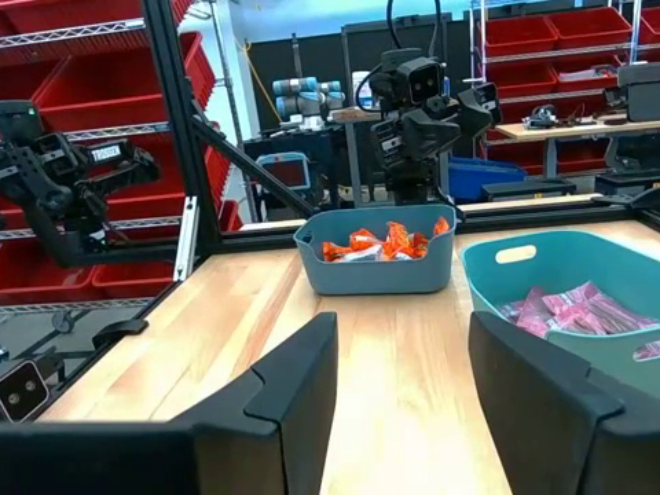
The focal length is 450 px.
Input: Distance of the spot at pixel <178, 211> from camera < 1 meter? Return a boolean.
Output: False
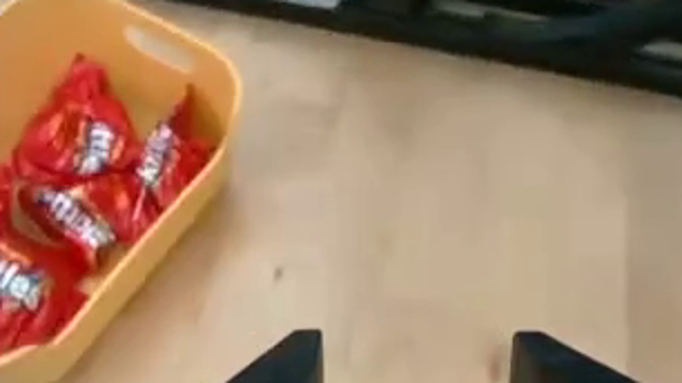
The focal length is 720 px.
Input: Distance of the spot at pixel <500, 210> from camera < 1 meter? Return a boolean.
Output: True
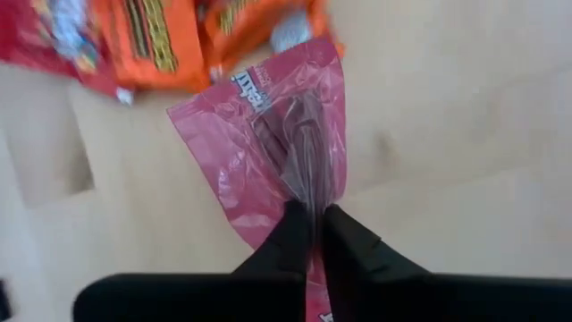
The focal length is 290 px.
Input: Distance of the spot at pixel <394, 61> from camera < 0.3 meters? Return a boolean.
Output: True
